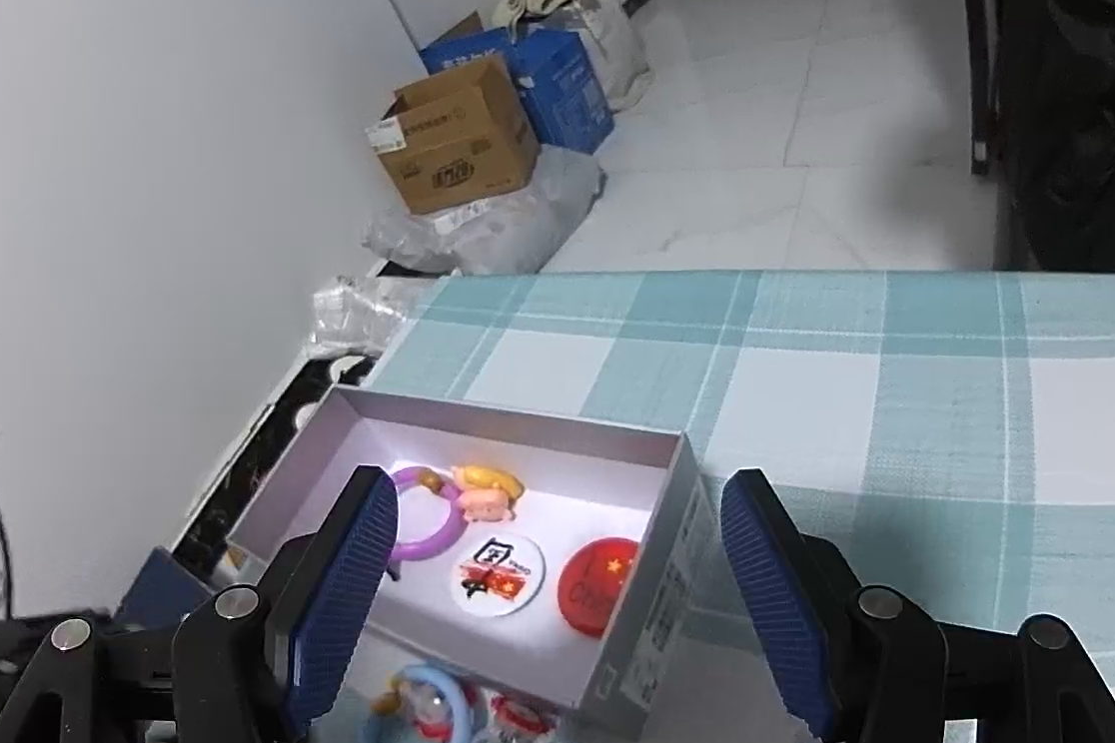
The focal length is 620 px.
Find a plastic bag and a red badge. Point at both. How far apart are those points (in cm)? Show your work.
Plastic bag: at (498, 234), depth ≈ 108.4 cm
Red badge: at (592, 581), depth ≈ 22.6 cm
Offset in the image plane ≈ 28.0 cm
Depth offset = 108.4 − 22.6 = 85.8 cm
Straight-line distance = √(offset in the image plane² + depth offset²) = √(28.0² + 85.8²) = 90.3 cm
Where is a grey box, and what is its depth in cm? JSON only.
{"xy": [592, 477], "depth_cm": 24.4}
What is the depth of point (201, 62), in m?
0.859
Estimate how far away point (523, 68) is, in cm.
121.6
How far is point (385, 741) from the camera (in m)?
0.204
